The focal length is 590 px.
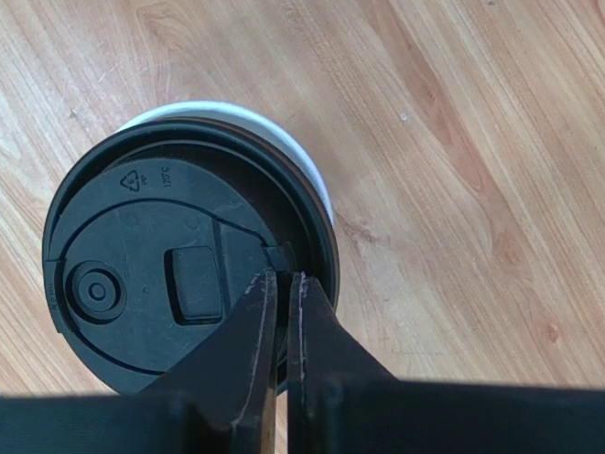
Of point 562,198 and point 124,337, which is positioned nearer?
point 124,337

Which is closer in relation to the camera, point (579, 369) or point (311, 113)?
point (311, 113)

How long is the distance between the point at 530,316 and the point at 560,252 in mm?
35

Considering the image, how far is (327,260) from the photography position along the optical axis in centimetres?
16.4

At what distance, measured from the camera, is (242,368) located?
3.44 inches

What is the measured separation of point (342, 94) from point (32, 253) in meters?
0.17

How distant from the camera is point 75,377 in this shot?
302 millimetres

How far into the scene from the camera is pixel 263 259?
0.492ft

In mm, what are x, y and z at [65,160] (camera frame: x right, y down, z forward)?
(-116, -32, 283)

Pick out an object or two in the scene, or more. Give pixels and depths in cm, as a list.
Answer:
- black lid [150,287]: 15.6 cm

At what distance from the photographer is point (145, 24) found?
0.27 meters

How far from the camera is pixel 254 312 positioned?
0.12 m

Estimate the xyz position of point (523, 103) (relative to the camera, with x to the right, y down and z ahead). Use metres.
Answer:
(0.105, -0.059, 0.283)

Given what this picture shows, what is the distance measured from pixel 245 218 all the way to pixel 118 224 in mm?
35

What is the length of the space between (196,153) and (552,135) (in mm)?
199

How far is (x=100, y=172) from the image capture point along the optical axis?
6.44 inches

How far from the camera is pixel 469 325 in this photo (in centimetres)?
30.1

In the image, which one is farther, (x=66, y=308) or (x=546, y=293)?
(x=546, y=293)
